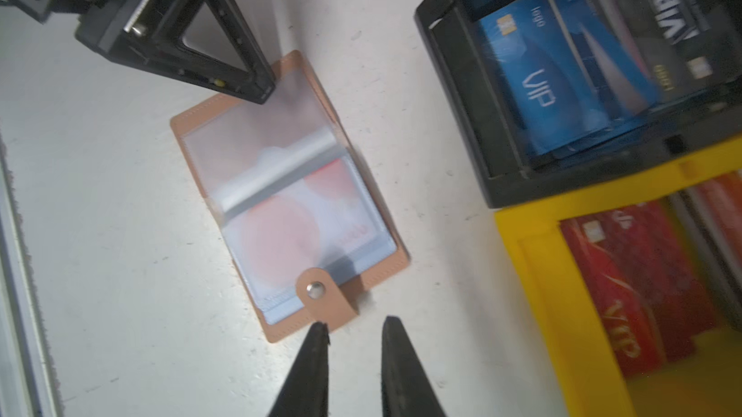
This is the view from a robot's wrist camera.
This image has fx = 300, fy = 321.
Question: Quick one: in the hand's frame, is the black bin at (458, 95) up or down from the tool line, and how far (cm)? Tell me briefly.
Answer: 4.5 cm up in the wrist view.

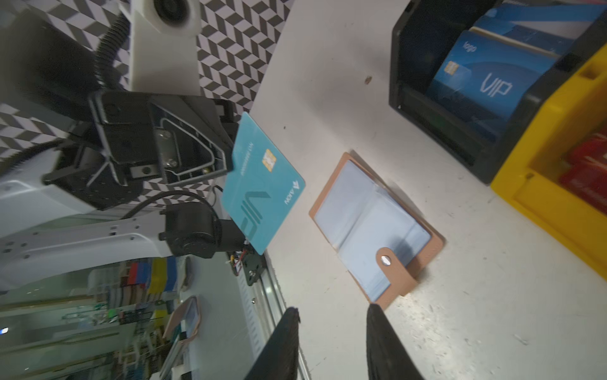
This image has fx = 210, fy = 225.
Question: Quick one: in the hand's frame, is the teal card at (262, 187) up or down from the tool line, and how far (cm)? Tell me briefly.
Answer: 2.9 cm up in the wrist view.

